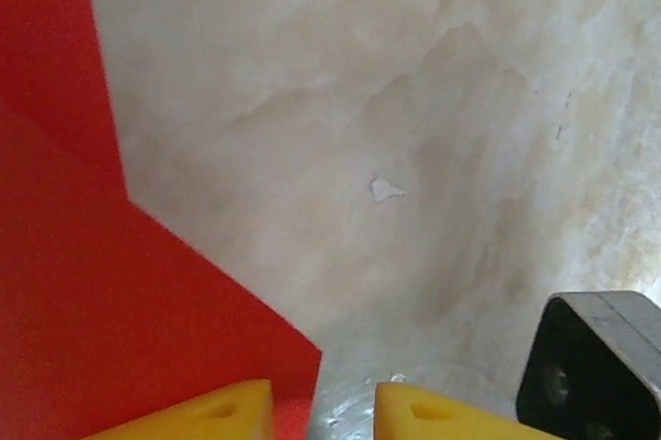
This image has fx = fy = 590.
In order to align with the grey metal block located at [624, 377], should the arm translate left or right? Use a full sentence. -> To center on the grey metal block located at [624, 377], the arm must translate right.
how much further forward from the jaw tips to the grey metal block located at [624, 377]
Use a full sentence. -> The remaining forward travel before the fingers are even with the grey metal block located at [624, 377] is 2.1 cm.
